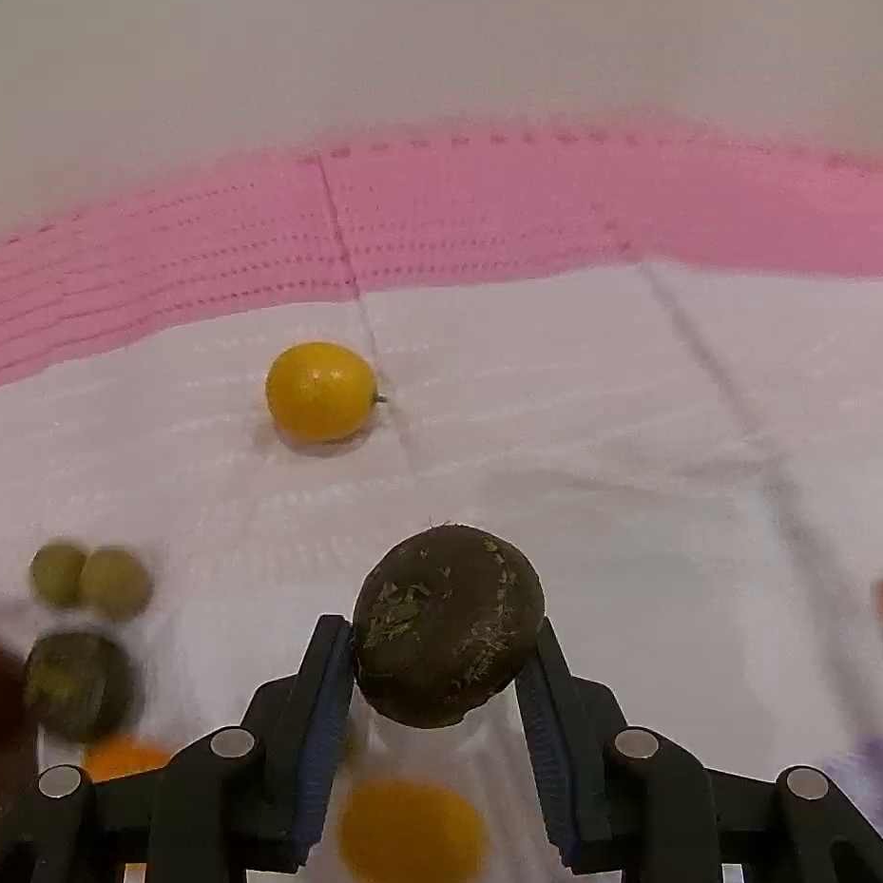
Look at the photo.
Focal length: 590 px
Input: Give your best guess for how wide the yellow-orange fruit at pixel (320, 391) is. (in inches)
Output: 1.6 inches
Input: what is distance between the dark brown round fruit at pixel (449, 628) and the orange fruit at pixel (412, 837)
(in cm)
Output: 6.2 centimetres
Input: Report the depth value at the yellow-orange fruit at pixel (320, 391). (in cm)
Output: 19.5 centimetres
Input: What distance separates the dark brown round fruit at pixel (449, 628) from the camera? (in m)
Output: 0.111 metres
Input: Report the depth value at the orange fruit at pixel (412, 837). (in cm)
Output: 12.5 centimetres
